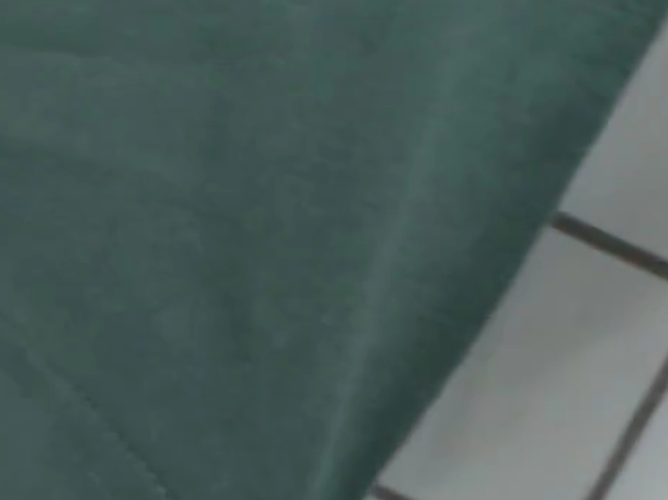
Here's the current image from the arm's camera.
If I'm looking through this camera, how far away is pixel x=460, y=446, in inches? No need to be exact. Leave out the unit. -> 7
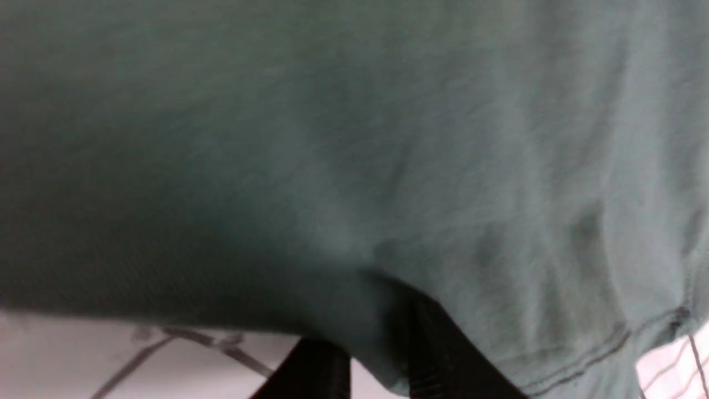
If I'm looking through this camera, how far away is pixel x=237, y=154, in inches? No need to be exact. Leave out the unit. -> 4
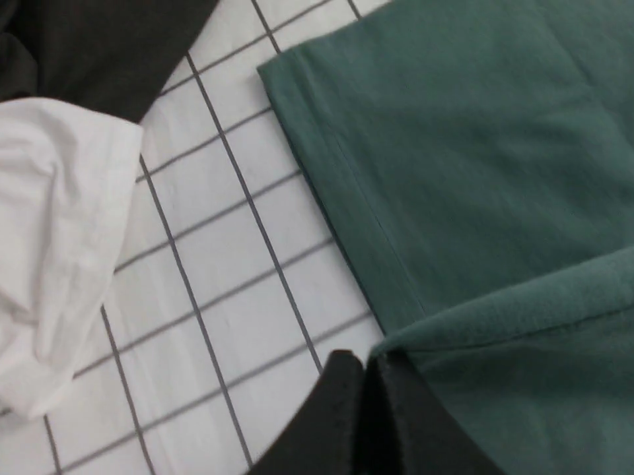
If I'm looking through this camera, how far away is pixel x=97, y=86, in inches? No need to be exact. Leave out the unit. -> 12
